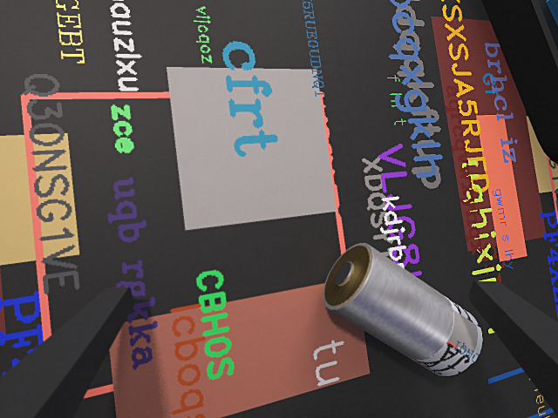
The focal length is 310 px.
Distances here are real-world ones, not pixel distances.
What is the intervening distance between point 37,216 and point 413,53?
159mm

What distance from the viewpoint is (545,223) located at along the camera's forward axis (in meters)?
0.15

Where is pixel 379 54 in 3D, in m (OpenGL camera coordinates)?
(0.043, 0.067, -0.134)

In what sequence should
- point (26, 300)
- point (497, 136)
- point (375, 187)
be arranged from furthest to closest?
point (497, 136)
point (375, 187)
point (26, 300)

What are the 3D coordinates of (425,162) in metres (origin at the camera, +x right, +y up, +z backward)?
(0.064, 0.020, -0.136)

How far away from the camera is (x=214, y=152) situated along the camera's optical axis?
0.366 feet

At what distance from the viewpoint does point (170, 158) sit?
0.352 ft

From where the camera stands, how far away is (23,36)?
9.8cm

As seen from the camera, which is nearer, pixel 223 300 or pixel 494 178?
pixel 223 300

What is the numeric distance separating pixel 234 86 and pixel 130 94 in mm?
36

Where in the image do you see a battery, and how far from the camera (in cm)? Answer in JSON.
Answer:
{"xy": [402, 311], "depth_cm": 9.8}

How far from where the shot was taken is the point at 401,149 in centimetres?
13.3

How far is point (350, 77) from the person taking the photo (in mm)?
129

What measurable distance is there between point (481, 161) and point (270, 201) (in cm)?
10.4

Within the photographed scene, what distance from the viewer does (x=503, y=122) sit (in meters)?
0.15

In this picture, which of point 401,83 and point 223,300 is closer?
point 223,300

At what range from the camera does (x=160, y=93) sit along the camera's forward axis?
0.355 ft

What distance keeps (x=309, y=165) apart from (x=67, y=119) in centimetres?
8.3
